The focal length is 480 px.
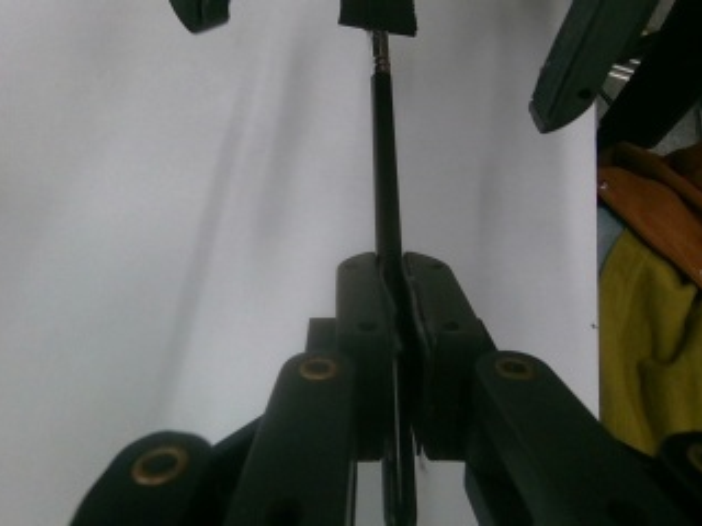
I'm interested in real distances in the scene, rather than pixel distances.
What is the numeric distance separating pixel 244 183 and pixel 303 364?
5.56 inches

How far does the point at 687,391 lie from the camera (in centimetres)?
25.3

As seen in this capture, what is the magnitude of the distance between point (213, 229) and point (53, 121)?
0.08m

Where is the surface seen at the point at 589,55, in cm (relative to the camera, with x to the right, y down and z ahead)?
(5.4, -4.7, 10.8)

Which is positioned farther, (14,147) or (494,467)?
(14,147)

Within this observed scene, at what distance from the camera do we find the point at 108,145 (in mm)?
191

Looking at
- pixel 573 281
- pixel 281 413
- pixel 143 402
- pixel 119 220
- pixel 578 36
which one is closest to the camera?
pixel 281 413

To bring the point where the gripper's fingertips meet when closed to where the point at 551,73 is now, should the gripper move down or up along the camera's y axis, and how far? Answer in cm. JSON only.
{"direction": "up", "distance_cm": 5.4}

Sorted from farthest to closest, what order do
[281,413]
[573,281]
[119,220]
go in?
[573,281] > [119,220] > [281,413]

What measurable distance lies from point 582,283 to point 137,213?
19.2 centimetres

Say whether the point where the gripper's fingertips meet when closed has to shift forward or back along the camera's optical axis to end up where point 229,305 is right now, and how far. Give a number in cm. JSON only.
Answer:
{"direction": "forward", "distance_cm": 6.6}

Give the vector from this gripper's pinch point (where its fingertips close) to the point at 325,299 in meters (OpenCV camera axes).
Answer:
(-0.019, 0.008, 0.074)

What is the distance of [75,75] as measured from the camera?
0.20 m

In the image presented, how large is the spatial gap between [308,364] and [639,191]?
13.22 inches

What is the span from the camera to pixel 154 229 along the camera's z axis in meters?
0.18

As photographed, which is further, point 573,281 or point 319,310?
point 573,281

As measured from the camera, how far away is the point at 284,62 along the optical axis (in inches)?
8.83

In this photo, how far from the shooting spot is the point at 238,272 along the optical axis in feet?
0.60

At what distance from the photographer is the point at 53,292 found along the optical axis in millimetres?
167

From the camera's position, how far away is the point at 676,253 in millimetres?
285

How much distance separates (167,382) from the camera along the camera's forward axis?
164 millimetres

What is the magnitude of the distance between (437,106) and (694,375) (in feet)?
0.65

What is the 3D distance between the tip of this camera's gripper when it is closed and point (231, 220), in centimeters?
10.0

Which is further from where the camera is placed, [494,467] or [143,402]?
[143,402]

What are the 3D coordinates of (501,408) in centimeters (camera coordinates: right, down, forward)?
(2.0, 1.9, 6.2)

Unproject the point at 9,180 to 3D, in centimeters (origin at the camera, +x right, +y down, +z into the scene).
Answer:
(-13.0, -3.1, 17.8)

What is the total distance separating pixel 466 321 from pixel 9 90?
0.21 metres
